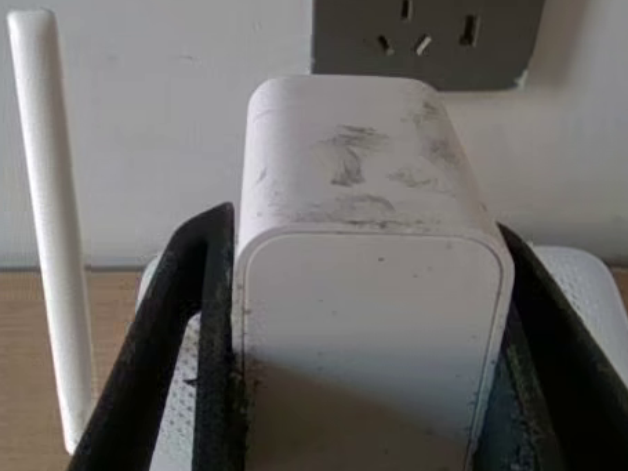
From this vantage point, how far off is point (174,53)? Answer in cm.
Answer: 35.2
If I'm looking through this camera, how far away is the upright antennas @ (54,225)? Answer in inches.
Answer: 11.3
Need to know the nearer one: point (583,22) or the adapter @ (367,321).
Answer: adapter @ (367,321)
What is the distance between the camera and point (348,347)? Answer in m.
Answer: 0.097
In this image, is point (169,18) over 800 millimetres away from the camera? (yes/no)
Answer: No.
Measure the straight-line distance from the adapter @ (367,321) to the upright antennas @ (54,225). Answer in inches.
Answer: 8.3
